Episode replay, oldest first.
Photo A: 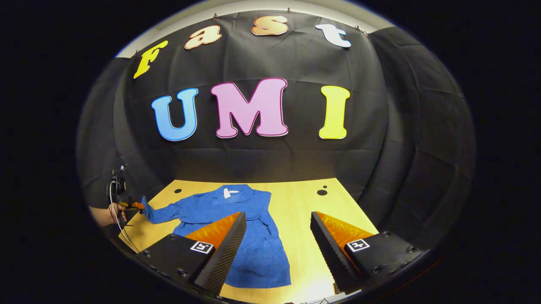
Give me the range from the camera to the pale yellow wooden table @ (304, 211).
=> 52.3 cm
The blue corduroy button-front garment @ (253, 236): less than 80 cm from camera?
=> Yes
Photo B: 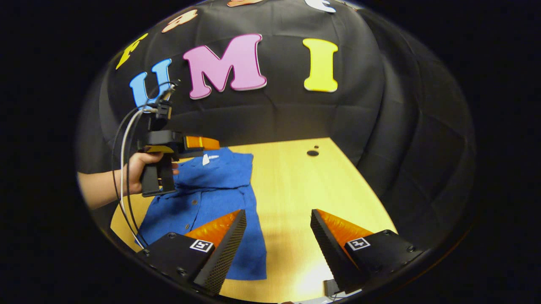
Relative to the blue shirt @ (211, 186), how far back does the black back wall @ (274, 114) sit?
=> 18.1 cm
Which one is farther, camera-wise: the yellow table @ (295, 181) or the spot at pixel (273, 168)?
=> The spot at pixel (273, 168)
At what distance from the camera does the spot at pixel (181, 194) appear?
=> 37.6 cm
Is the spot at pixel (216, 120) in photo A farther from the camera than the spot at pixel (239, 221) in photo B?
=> Yes
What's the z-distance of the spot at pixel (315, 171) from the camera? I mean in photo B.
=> 47.8 cm
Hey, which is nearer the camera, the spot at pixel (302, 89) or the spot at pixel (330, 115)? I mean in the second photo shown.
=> The spot at pixel (302, 89)
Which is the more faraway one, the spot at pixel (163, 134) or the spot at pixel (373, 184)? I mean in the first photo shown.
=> The spot at pixel (373, 184)
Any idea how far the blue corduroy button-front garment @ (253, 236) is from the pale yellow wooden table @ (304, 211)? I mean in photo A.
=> 24.9 cm
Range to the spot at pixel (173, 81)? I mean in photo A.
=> 47.3 cm
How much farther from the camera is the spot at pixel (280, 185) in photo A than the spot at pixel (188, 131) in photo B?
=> 13.6 cm
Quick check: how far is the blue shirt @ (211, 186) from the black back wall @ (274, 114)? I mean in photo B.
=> 43.8 cm
